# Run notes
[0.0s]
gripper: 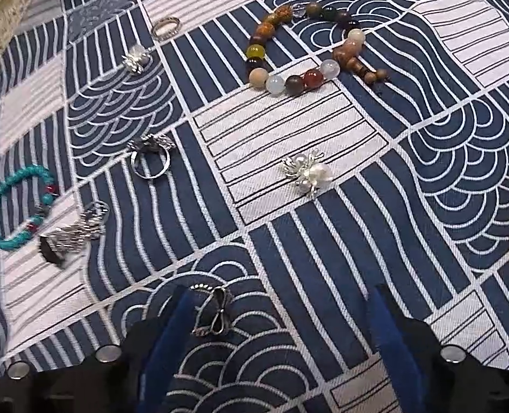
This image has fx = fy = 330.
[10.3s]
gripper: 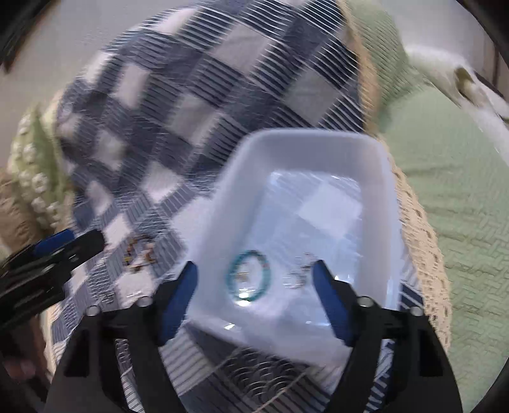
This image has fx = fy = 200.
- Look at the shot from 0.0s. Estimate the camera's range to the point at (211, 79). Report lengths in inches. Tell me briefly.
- I'd estimate 6.9 inches.
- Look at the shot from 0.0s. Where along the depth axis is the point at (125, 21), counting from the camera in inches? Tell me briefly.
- Its depth is about 8.7 inches.
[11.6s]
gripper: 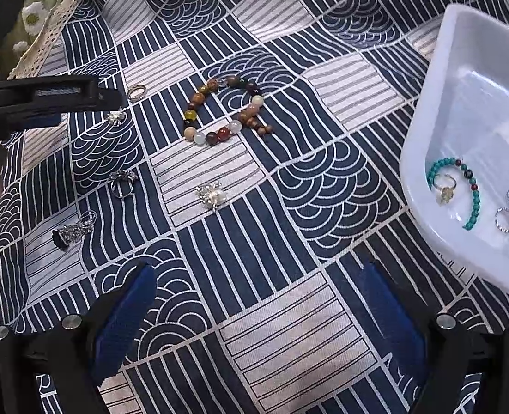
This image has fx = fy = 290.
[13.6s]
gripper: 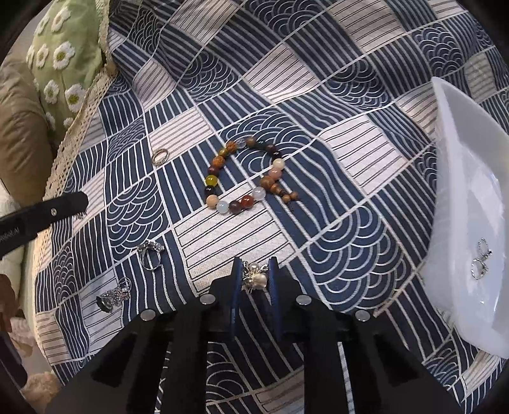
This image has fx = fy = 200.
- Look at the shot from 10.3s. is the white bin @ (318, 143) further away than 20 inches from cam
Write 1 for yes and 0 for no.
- 0
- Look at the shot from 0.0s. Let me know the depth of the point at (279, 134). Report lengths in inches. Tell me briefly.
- Estimated at 6.0 inches.
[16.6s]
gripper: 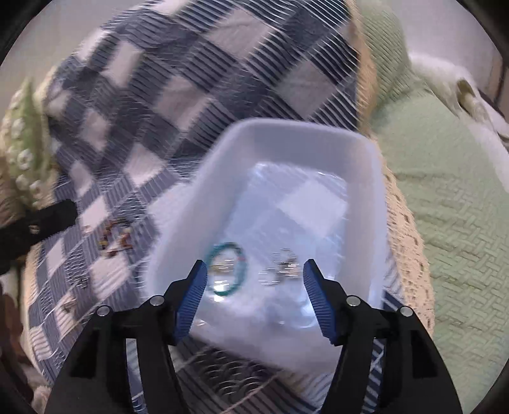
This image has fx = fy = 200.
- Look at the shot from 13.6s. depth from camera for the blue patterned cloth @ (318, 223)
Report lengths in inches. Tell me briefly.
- Its depth is about 5.4 inches.
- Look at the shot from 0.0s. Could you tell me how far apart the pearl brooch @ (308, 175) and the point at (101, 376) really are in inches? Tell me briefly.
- About 4.4 inches.
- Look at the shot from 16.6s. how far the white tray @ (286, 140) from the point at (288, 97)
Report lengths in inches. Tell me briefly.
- Close to 2.8 inches.
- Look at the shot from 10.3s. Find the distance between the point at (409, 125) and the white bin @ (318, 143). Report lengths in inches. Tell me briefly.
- It comes to 6.5 inches.
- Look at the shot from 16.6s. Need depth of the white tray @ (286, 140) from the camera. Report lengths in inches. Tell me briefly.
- It's 11.0 inches away.
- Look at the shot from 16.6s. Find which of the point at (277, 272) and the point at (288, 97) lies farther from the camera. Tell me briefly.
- That would be the point at (288, 97).
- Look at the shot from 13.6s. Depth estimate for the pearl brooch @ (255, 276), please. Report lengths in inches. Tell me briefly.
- It's about 4.9 inches away.
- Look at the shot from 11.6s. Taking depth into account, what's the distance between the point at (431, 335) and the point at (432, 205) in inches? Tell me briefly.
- 2.6 inches
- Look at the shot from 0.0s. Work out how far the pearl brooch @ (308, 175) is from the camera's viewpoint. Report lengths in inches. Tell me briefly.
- Looks like 5.6 inches.
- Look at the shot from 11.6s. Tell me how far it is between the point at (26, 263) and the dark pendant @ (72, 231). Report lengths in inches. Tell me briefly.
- 2.5 inches or so.
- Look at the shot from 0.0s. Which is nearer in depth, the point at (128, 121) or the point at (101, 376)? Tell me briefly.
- The point at (101, 376).
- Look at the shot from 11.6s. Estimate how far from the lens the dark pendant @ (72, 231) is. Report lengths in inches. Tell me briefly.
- Approximately 7.9 inches.
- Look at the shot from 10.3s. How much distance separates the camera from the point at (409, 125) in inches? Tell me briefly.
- 8.6 inches or so.
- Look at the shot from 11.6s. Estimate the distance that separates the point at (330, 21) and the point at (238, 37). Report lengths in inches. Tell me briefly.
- 4.2 inches or so.
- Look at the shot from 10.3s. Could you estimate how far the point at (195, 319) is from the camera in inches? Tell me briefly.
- The camera is 6.1 inches from the point at (195, 319).
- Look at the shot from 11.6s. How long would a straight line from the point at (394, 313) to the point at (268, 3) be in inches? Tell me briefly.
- I get 12.8 inches.
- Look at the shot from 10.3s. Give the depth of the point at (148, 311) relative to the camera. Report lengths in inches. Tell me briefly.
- That's 2.6 inches.
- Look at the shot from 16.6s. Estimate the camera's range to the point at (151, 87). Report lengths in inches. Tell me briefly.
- It's about 9.7 inches away.
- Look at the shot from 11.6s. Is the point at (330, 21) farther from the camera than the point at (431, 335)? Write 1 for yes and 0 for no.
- 1
